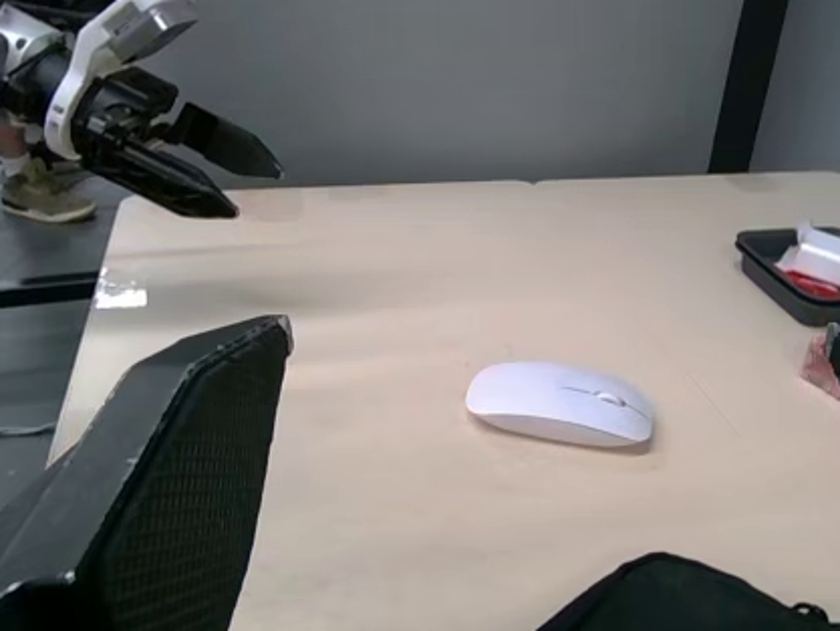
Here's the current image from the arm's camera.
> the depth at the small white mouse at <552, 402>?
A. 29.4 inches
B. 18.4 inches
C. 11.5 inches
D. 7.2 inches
B.
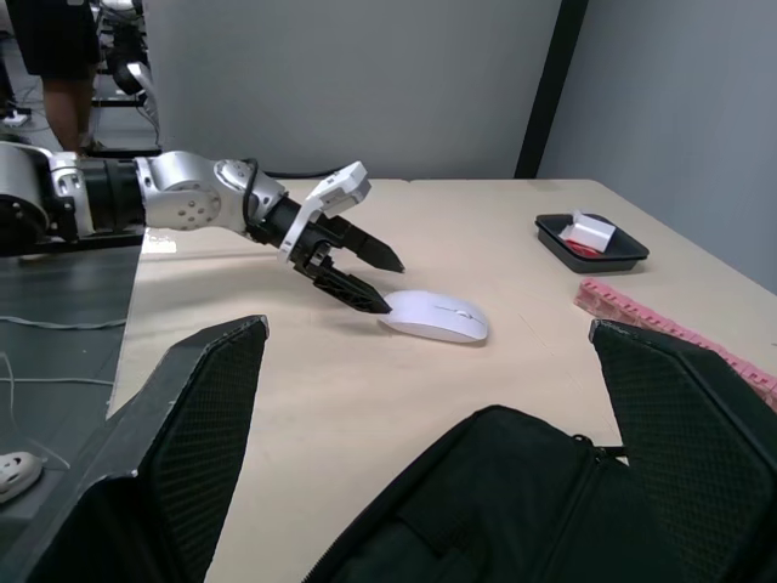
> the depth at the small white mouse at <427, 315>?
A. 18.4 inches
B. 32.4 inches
A.
